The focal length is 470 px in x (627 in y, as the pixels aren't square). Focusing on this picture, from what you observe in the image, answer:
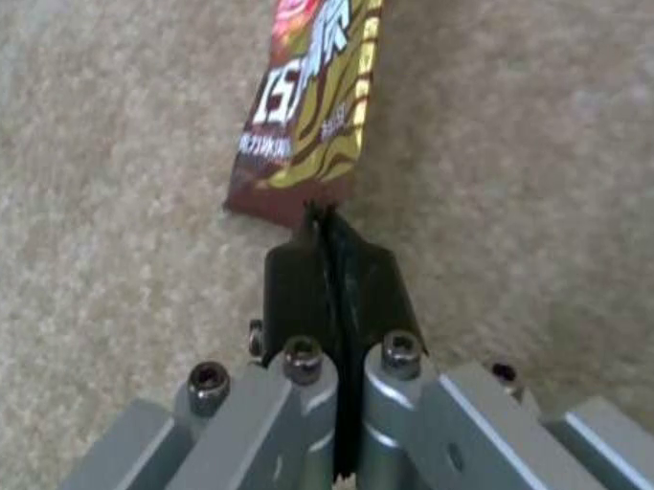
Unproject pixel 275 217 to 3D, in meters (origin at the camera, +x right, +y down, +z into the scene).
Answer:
(-0.017, -0.007, 0.150)

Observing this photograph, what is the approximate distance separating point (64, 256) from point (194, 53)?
0.079 m

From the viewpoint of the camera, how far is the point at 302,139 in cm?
14.3

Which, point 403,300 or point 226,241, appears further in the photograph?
point 226,241

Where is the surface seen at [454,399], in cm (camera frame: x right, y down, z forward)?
(2.0, 1.9, 7.8)

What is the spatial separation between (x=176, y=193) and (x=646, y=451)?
14.2cm

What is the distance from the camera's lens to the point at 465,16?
15.2cm

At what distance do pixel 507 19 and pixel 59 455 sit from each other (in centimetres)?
18.2

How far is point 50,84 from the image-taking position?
0.197m

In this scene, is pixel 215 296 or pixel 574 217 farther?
pixel 215 296

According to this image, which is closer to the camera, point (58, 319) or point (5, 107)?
point (58, 319)

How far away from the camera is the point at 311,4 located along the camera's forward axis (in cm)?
15.1

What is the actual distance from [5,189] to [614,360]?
22.4 centimetres

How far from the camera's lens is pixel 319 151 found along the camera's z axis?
0.136m

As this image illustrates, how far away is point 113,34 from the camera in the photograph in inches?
7.60

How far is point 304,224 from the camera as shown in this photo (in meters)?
0.126

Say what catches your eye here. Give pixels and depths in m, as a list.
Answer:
- gold-brown candy-bar wrapper (321, 54): 0.143 m

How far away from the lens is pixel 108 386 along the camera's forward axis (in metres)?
0.155
